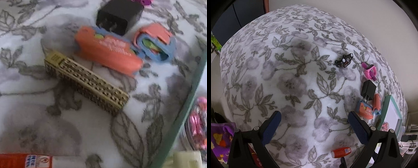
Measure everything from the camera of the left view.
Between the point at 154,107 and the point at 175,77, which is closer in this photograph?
the point at 154,107

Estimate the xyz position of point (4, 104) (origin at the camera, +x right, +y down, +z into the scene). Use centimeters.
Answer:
(-9.1, 1.4, 14.0)

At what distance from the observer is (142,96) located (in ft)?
0.544

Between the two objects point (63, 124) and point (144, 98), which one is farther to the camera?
point (144, 98)

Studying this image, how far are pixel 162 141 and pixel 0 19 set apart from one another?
257 millimetres

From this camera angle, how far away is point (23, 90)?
0.150 meters

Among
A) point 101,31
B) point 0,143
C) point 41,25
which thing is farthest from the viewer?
point 41,25

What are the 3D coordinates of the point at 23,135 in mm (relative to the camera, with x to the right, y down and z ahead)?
(-67, 41, 127)

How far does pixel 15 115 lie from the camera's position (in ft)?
0.445

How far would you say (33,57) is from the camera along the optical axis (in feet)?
0.562

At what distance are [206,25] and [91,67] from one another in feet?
0.852

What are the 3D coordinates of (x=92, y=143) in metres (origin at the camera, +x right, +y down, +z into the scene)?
(-0.009, 0.049, 0.133)

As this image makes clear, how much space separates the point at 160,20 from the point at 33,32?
0.598 ft

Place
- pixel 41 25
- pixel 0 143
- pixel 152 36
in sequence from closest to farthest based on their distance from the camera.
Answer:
pixel 0 143 → pixel 152 36 → pixel 41 25

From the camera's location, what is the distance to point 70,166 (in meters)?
0.110

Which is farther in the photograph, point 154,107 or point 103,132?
point 154,107

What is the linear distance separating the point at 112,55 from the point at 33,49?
87mm

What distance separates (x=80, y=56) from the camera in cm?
17.9

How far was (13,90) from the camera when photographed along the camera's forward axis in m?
0.148

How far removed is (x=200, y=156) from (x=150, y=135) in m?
0.050

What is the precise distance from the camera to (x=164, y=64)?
0.643ft

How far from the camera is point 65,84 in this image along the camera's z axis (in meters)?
0.159

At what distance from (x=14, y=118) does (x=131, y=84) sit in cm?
11.6
